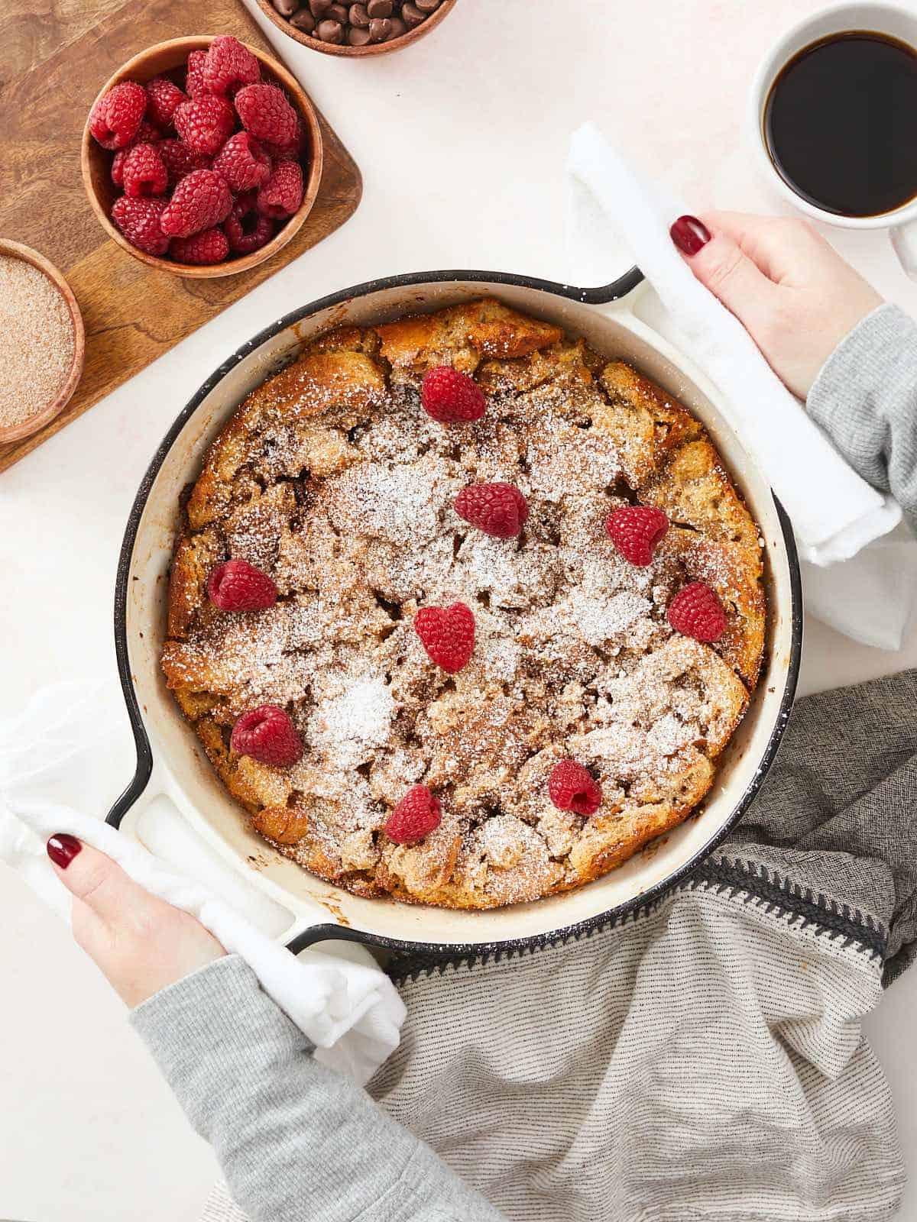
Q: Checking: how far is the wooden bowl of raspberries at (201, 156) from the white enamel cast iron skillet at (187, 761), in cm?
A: 25.8 cm.
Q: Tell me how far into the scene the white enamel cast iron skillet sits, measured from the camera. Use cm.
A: 70.8 cm.
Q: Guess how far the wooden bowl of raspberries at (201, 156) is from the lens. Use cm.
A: 71.0 cm.
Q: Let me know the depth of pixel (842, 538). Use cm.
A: 66.4 cm.
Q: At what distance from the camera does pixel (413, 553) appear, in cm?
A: 71.0 cm.
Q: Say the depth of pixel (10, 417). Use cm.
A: 74.7 cm.
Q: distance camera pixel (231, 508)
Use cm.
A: 71.0 cm.
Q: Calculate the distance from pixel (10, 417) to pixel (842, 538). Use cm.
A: 36.8 cm.
